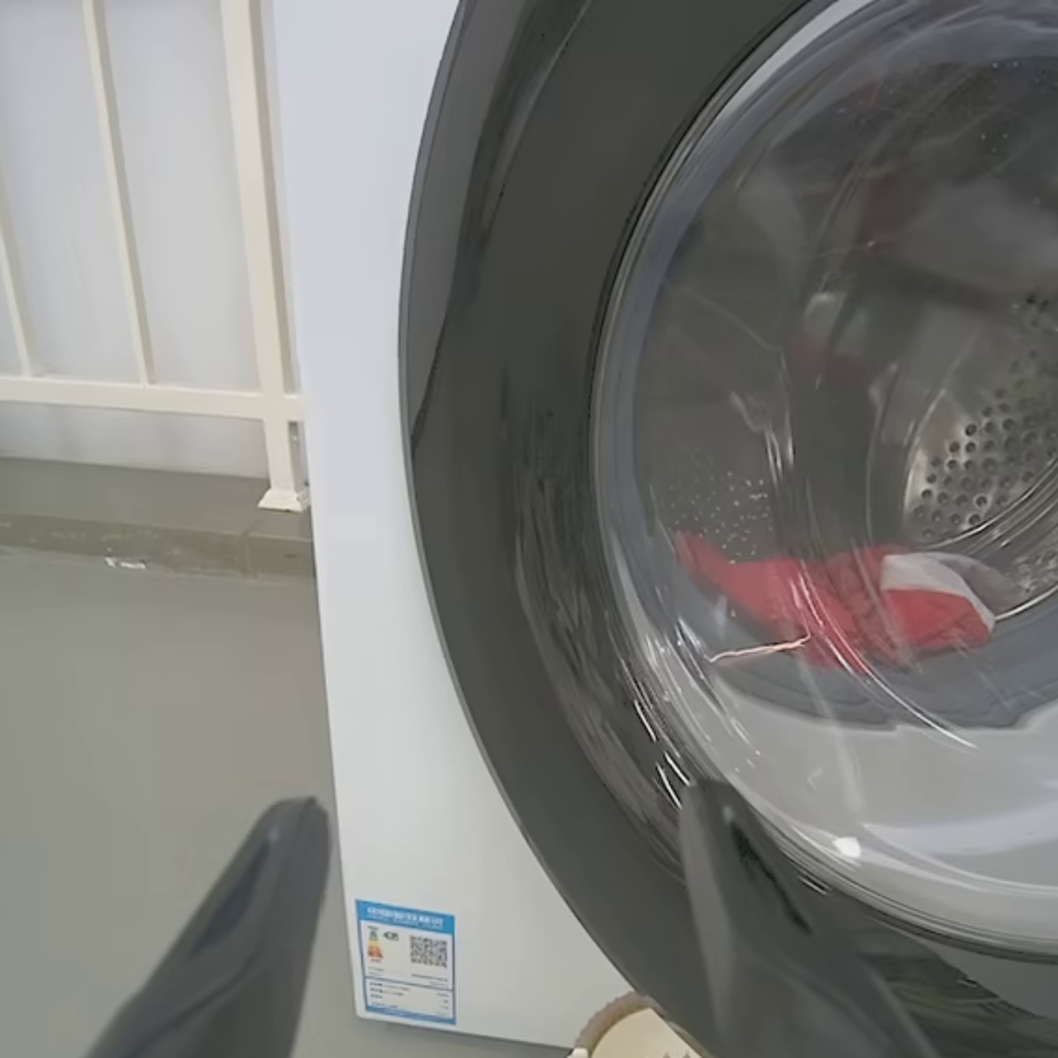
What width must the gripper clear to close on the paper label seen at <403, 934> in m?
approximately 0.061 m
distance from camera to the red garment seen at <824, 602> in m?
approximately 0.481 m
If I'm looking through this camera, how far away is the paper label seen at <403, 934> in m?
approximately 0.555 m
